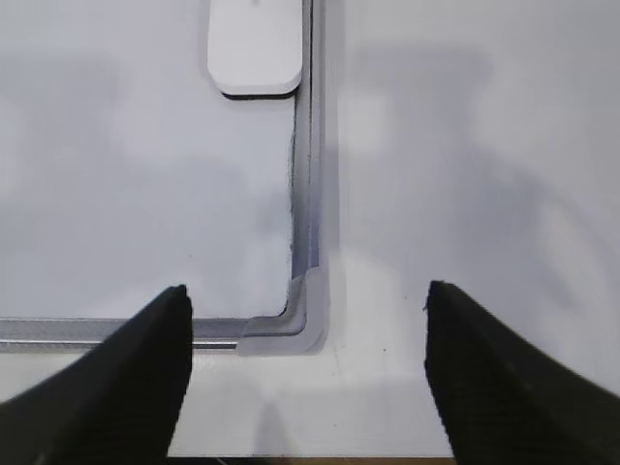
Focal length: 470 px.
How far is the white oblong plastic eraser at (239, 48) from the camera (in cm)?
30.4
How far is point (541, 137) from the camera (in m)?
0.331
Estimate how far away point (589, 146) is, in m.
0.329
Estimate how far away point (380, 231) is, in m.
0.307
